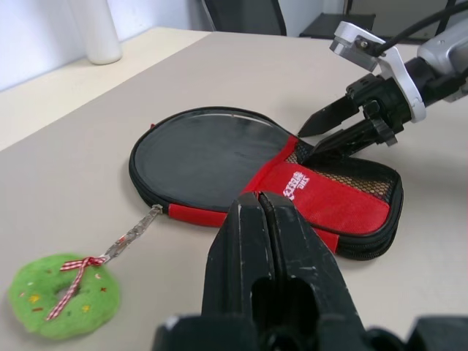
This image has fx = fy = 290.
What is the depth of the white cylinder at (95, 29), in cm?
59.7
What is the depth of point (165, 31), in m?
0.80
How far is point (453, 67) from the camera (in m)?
0.23
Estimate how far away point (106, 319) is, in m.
0.19
